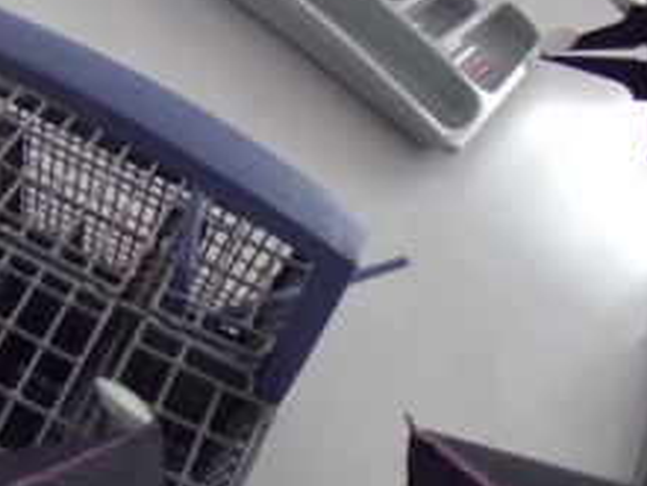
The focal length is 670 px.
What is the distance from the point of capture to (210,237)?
0.873 ft

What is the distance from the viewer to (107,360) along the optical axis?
22.5 centimetres

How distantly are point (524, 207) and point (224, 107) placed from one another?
10.36 inches

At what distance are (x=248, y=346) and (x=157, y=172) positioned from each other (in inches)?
3.36

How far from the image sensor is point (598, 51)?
44.2 cm

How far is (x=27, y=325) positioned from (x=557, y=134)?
0.56 m

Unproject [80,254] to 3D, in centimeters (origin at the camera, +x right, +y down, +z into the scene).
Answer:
(-9.0, 0.4, 23.6)

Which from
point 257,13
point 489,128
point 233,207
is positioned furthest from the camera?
point 489,128

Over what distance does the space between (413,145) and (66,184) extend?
34.1cm

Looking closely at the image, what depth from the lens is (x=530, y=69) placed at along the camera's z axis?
68.8 cm

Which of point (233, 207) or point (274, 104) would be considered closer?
point (233, 207)

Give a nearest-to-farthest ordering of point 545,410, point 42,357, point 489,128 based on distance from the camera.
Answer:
point 42,357, point 545,410, point 489,128

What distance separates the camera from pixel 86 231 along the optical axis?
0.799 ft

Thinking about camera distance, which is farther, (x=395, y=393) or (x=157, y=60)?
(x=157, y=60)

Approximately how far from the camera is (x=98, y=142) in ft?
0.88

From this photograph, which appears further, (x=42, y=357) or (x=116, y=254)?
(x=116, y=254)

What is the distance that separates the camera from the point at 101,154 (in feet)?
0.87

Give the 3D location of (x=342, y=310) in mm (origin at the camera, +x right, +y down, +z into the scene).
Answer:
(12, 43, 420)

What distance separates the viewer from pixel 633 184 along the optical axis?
653mm

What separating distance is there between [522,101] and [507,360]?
305mm

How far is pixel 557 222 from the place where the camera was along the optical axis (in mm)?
557

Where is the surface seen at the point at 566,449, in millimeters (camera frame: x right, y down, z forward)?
(170, 143, 428)

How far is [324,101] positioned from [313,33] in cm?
5.6
